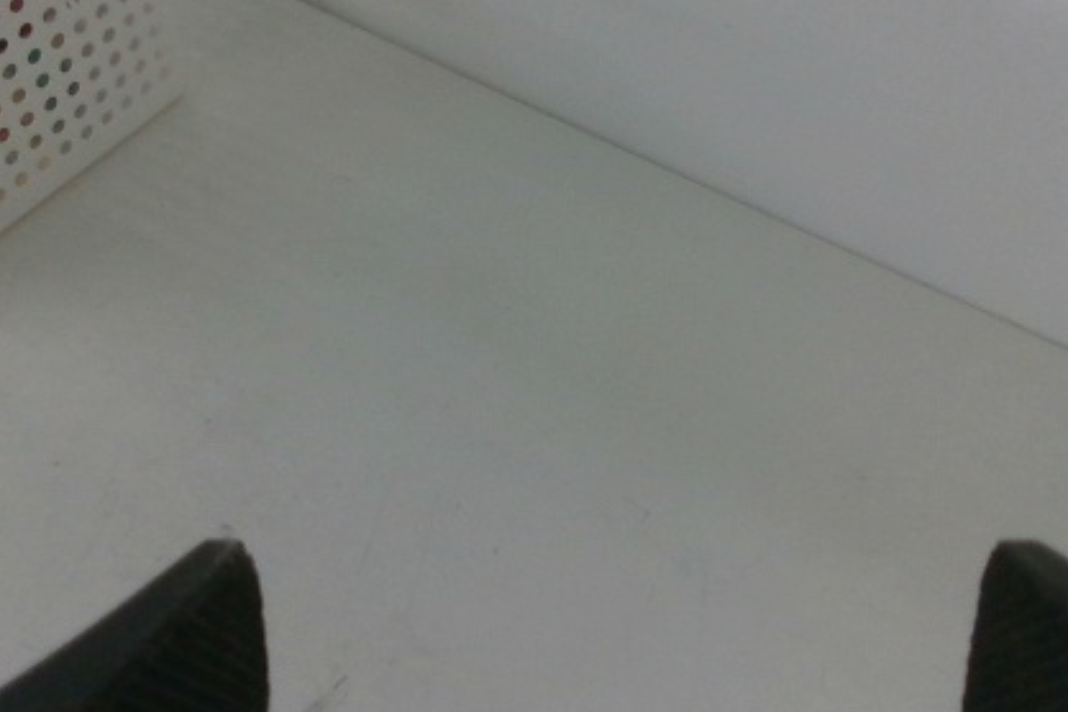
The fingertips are 376 millimeters off the work surface.
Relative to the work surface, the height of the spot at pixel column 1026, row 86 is 147 millimeters.
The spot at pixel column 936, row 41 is 152 millimeters above the work surface.
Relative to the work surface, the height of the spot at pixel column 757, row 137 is 50 millimeters.
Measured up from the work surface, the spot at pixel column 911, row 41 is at 147 millimeters.
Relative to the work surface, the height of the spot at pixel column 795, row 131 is 67 millimeters.
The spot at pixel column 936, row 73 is 135 millimeters above the work surface.
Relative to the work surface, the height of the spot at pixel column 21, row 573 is 0 millimeters.
